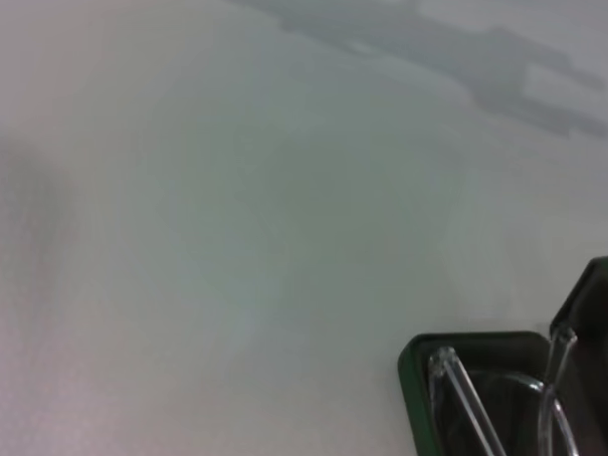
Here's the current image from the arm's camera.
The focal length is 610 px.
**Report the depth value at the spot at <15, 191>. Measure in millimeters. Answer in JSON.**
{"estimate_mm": 261}

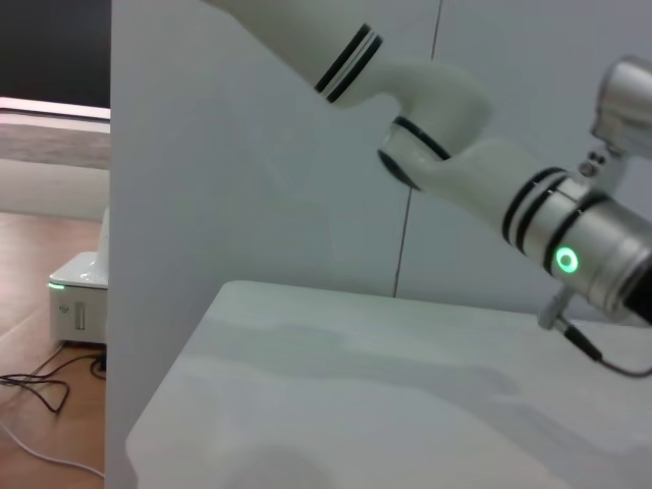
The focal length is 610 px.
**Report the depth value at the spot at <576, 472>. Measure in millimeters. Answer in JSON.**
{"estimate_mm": 461}

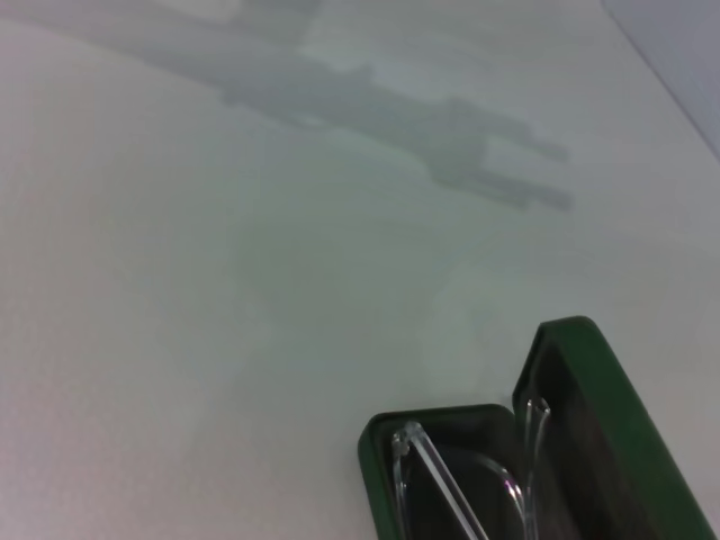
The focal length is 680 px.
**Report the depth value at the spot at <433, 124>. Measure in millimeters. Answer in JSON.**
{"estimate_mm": 422}

